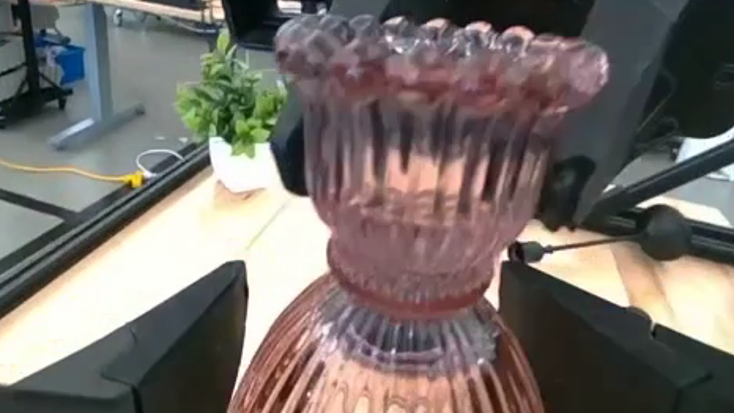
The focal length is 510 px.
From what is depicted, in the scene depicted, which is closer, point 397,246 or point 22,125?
point 397,246

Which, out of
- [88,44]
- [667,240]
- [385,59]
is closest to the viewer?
[385,59]

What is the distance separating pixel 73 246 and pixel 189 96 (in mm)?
210

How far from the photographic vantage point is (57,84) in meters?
2.828

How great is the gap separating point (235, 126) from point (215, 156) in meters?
0.070

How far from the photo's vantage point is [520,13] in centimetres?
13.1

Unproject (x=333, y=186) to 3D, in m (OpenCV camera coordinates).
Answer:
(-0.005, -0.003, 0.075)

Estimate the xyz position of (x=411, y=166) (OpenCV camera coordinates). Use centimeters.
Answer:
(0.6, -0.5, 6.9)

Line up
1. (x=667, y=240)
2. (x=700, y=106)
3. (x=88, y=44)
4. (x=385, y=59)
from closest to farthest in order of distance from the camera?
(x=385, y=59) → (x=700, y=106) → (x=667, y=240) → (x=88, y=44)

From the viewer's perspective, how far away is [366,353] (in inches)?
3.29

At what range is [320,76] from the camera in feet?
0.221

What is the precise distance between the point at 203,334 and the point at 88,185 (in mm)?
2483

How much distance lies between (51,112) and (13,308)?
2938 mm

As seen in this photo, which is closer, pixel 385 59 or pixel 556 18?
pixel 385 59

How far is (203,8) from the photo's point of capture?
2.038 metres

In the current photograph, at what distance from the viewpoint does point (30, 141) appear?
97.74 inches

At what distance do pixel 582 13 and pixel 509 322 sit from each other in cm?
7.8

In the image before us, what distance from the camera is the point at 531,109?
2.51 inches

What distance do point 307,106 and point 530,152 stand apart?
0.100 ft

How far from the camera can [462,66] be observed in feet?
0.202

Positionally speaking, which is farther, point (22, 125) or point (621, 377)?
point (22, 125)

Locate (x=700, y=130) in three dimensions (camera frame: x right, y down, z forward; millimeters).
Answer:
(74, -17, 118)

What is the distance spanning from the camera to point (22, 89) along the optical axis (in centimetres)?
260.6
